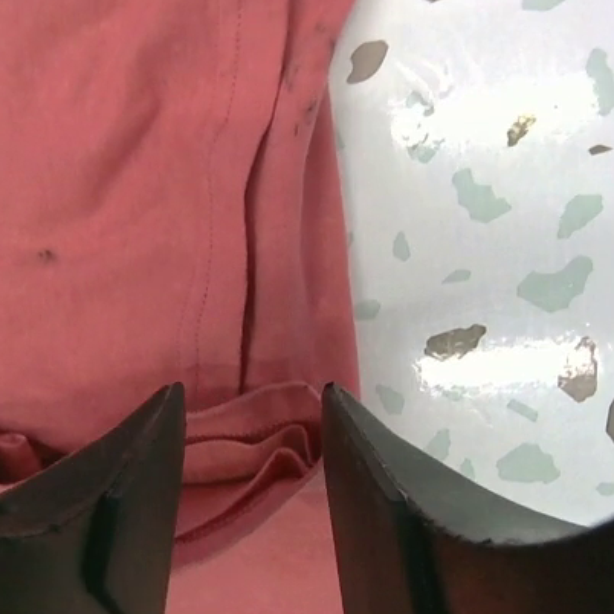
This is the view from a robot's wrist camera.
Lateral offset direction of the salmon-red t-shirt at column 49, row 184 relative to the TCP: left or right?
Left
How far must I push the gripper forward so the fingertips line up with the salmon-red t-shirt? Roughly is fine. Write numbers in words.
Three inches
